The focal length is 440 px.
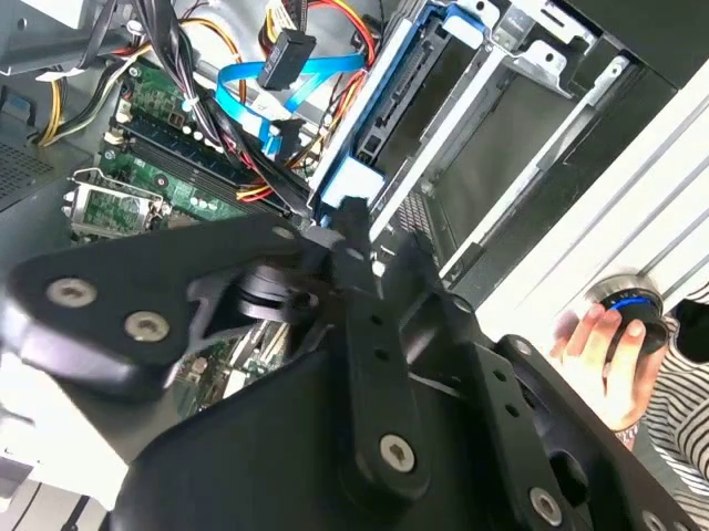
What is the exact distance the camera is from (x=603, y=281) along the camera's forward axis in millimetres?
422

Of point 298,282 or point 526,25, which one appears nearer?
point 298,282

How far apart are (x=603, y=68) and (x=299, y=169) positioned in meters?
0.19

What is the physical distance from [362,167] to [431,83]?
0.05 m

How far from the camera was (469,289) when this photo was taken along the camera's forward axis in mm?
221

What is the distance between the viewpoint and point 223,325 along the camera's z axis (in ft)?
0.32

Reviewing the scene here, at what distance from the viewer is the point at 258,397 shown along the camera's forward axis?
0.07 metres

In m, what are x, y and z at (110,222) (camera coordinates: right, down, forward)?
(-0.212, -0.036, 0.383)

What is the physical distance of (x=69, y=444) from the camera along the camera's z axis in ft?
0.21

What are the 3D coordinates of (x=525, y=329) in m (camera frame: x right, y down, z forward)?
(0.181, 0.068, 0.457)

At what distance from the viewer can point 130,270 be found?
0.08 metres

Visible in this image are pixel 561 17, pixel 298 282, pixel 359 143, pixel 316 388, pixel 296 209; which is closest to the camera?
pixel 316 388

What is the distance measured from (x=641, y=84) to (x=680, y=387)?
687 millimetres

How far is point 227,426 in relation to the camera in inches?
2.45

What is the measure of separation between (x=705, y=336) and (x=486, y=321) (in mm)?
446

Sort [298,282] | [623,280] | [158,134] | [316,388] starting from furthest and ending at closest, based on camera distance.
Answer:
[623,280] → [158,134] → [298,282] → [316,388]

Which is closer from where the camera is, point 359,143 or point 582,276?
point 359,143

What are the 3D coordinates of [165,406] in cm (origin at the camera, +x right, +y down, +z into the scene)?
(-2.9, 2.2, 6.8)

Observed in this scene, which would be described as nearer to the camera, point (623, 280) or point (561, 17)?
point (561, 17)

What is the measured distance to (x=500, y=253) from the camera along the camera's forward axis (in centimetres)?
21.0

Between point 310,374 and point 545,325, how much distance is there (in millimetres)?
431

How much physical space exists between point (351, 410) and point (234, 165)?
0.27 metres

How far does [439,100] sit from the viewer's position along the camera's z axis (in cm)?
19.5
